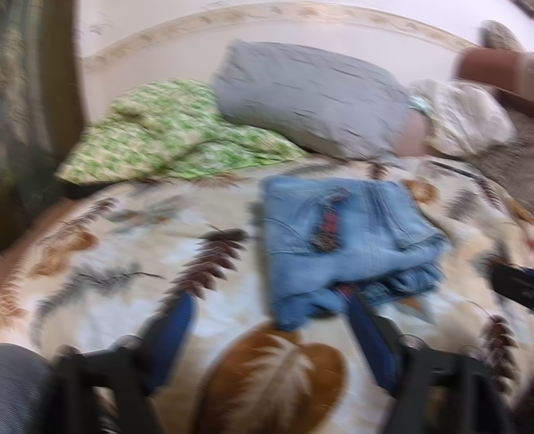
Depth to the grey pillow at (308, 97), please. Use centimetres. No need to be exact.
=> 57 centimetres
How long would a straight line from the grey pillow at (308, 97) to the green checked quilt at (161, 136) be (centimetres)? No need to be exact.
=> 40 centimetres
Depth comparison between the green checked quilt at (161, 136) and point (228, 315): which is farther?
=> The green checked quilt at (161, 136)
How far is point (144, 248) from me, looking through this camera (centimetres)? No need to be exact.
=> 31 centimetres
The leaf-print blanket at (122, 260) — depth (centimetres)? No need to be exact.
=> 29 centimetres
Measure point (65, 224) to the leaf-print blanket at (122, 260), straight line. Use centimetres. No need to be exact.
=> 30 centimetres
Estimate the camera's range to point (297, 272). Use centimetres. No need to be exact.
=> 21 centimetres
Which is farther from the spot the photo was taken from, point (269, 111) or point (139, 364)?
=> Point (269, 111)
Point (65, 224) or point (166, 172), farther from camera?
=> Point (166, 172)
